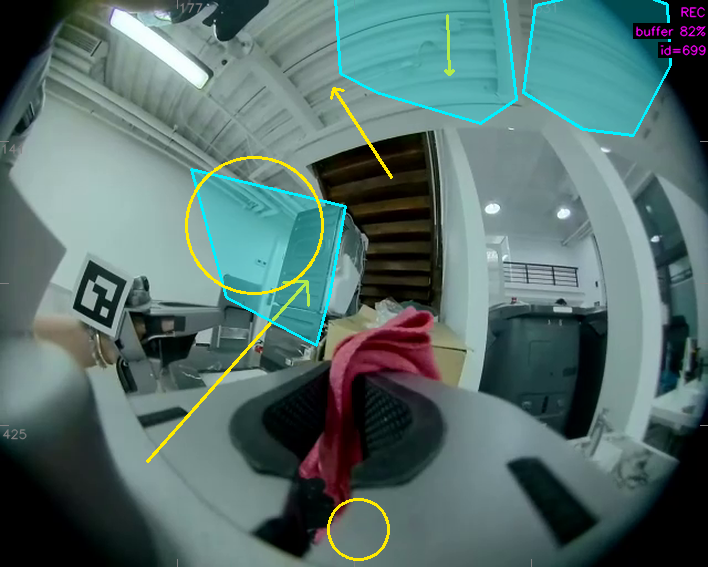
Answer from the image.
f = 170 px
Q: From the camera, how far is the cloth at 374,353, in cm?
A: 10 centimetres
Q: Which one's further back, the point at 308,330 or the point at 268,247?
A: the point at 268,247
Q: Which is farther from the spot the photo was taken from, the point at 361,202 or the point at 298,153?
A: the point at 361,202
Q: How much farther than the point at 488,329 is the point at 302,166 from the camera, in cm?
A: 87 centimetres
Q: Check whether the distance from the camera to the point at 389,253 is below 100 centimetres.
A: no
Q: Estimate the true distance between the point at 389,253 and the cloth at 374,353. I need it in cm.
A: 218 centimetres
